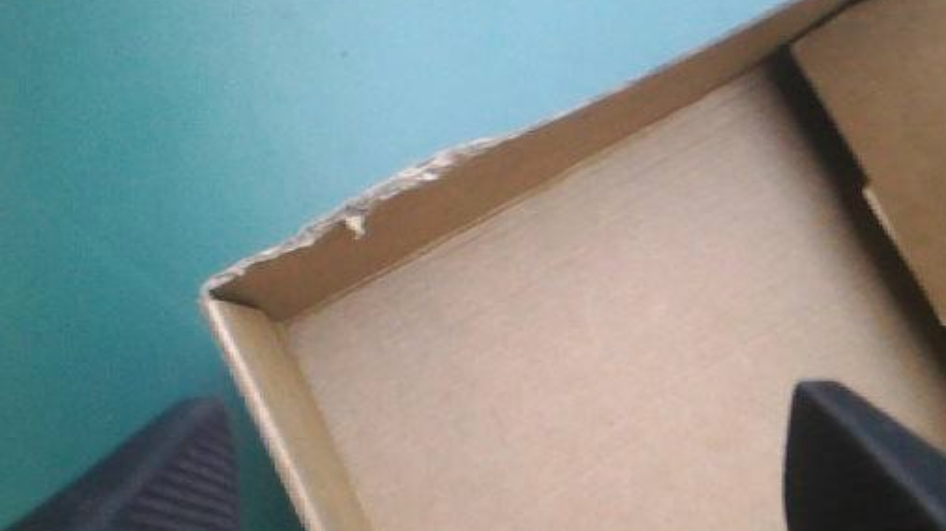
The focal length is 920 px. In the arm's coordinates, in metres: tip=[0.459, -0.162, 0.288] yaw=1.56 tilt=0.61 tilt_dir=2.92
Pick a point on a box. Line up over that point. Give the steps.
Box: pixel (518, 369)
Spot straight below the gripper: (431, 440)
Offset right in the picture ≈ 0.029 m
Offset up in the picture ≈ 0.021 m
Picture right, in the arm's axes = (cos(yaw), sin(yaw)) = (cos(1.56), sin(1.56)) = (0.011, 1.000)
Picture up, in the arm's axes = (-sin(yaw), cos(yaw)) = (-1.000, 0.011)
Move = offset right × picture right + offset up × picture up = 0.029 × (0.011, 1.000) + 0.021 × (-1.000, 0.011) = (-0.021, 0.029) m
Goal = tip + move = (0.459, -0.162) + (-0.021, 0.029) = (0.438, -0.133) m
Distance to move = √((-0.021)² + 0.029²) = 0.036 m
Already lined up (within 0.02 m)? 0.036 ≥ 0.02, so no
